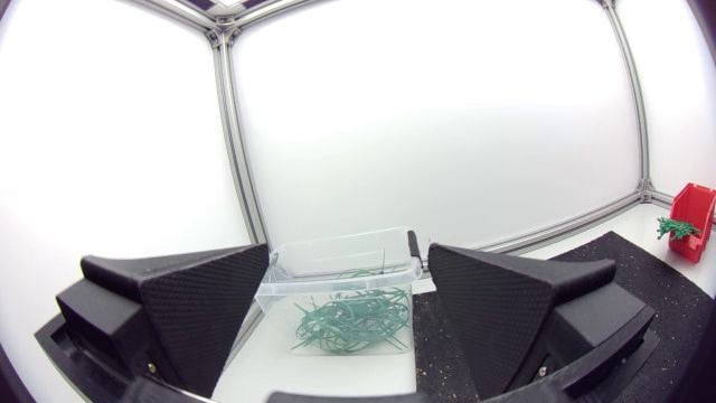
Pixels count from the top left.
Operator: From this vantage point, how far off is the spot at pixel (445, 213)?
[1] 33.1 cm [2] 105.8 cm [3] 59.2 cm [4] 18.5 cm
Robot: 3
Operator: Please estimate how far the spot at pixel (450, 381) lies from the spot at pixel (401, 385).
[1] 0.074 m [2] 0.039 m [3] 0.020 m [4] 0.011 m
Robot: 1
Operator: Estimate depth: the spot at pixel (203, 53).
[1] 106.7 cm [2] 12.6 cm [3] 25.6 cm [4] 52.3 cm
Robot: 4
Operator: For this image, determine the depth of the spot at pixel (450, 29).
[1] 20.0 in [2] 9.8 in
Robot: 1
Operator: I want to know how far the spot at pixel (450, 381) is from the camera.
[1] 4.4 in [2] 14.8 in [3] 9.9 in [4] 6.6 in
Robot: 3
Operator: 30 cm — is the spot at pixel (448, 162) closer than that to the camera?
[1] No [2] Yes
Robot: 1
